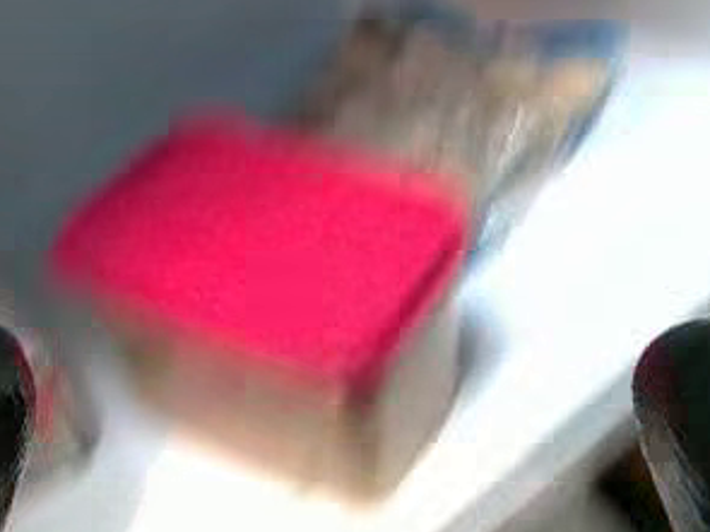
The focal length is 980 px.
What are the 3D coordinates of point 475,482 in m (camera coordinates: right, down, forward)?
(0.034, 0.063, 0.288)

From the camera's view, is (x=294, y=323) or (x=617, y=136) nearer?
(x=294, y=323)

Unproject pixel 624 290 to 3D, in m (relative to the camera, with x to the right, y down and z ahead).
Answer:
(0.088, 0.008, 0.334)

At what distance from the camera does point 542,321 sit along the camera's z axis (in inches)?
12.85

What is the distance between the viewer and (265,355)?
0.797 ft

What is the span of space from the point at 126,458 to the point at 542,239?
0.163 meters

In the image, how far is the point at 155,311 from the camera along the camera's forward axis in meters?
0.257

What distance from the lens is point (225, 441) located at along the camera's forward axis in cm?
28.9

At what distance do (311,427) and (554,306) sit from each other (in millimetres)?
109

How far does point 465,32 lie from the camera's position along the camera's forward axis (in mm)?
436

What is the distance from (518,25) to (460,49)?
0.140 feet

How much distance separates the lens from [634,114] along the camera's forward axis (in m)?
0.400

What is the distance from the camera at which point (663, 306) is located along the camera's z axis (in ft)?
1.075

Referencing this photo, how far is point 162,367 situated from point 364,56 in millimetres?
186

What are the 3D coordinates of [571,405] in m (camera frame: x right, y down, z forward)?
(0.065, 0.043, 0.305)

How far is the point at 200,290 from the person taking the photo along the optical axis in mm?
259

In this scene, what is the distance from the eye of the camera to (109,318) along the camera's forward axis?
0.278 metres

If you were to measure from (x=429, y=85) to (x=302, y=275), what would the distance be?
16.1cm

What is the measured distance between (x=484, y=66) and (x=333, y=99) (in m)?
0.062
